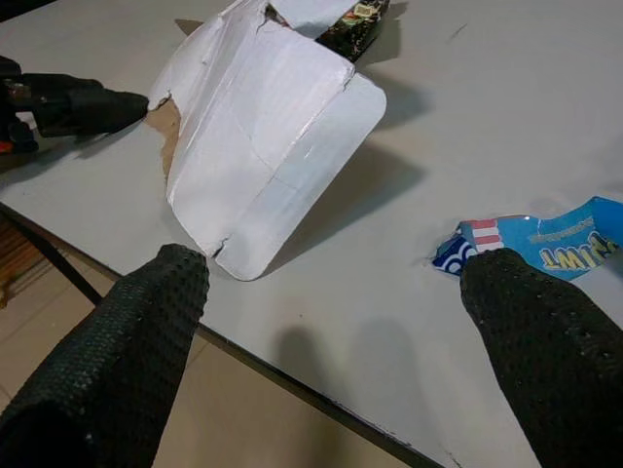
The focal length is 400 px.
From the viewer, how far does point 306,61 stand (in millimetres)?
163

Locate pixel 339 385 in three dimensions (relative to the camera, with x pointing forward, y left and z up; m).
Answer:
(0.139, -0.011, -0.056)

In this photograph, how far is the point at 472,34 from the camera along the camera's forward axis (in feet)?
0.985

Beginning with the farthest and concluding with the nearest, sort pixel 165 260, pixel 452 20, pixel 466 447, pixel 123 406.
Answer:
pixel 452 20 → pixel 466 447 → pixel 165 260 → pixel 123 406

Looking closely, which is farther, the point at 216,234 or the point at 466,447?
the point at 216,234

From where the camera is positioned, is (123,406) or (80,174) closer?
(123,406)

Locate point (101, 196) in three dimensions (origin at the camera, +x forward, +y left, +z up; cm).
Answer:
(25.1, 13.3, 2.1)

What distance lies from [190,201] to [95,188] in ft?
0.351

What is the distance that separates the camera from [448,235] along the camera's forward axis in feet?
0.562

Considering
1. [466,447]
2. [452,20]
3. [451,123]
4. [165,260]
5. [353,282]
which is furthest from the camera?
[452,20]

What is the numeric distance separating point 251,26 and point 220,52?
3.0cm

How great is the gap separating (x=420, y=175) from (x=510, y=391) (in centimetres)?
13.9

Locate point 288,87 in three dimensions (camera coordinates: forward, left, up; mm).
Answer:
(166, 9, 60)

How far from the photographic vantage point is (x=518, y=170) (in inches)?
7.60

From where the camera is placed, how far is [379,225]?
184mm

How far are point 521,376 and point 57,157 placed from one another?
1.087ft

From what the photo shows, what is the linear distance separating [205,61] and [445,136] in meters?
0.149

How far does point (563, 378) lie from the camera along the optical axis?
0.063 m

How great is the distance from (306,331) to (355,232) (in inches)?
2.09

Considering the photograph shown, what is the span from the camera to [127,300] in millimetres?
69

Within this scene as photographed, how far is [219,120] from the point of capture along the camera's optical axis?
7.45 inches

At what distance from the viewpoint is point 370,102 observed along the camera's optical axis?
0.153 m
